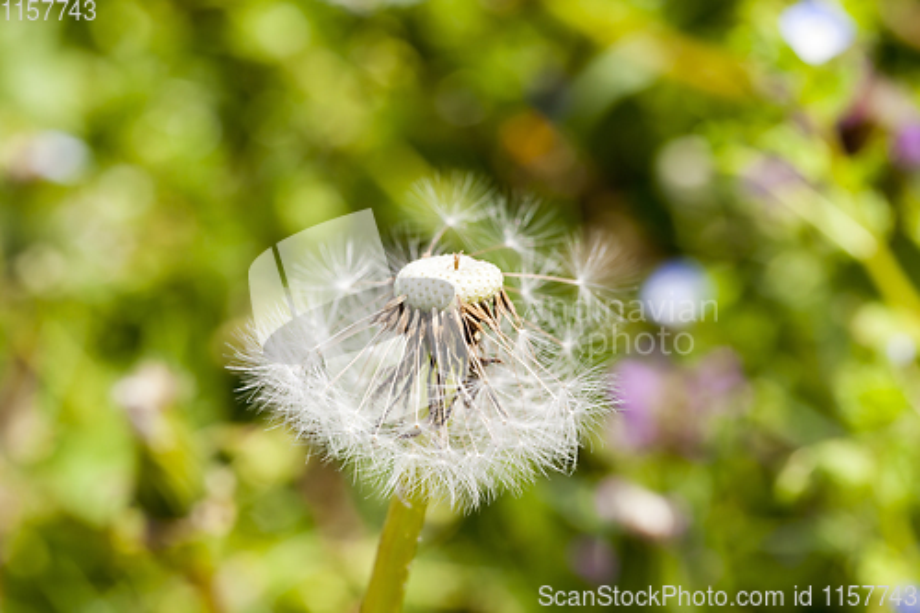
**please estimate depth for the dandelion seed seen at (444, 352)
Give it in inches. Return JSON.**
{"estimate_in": 5.9}

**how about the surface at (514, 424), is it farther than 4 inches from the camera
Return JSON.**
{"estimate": true}

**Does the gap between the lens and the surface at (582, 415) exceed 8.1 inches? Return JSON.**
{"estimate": false}

